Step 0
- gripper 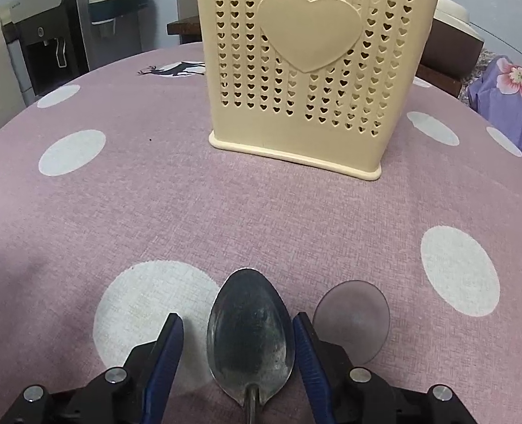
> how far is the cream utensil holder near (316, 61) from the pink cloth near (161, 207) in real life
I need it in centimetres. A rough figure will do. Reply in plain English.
~13 centimetres
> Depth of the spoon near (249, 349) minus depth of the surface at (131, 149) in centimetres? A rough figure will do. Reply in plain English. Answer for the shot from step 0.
Just about -11 centimetres.
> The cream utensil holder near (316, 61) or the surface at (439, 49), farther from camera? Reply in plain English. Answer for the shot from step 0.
The farther one is the surface at (439, 49).
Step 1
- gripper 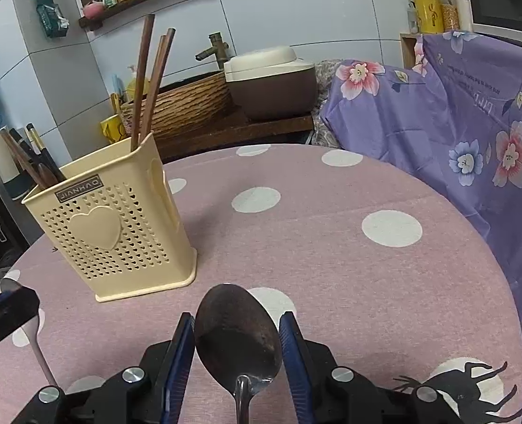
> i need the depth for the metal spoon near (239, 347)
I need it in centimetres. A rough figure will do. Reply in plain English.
That's 11 centimetres.
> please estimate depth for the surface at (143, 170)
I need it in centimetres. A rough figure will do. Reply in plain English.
I'd estimate 23 centimetres.
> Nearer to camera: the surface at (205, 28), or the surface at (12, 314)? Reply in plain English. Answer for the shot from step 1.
The surface at (12, 314) is in front.
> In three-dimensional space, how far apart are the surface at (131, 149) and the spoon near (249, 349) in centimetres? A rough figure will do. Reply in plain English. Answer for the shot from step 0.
The distance is about 18 centimetres.
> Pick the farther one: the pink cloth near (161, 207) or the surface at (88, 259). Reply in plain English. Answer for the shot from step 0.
That would be the pink cloth near (161, 207).
